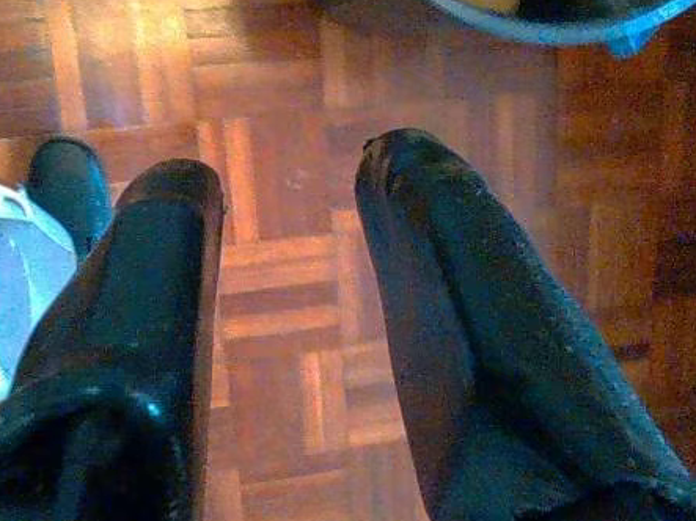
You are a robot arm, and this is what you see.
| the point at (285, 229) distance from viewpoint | 66.3 cm |
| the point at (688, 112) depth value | 74.9 cm |
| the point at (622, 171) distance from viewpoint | 75.0 cm |
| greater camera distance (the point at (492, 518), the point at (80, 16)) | The point at (80, 16) |
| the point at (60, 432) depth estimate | 6.0 cm |
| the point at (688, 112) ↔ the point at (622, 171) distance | 9.8 cm |
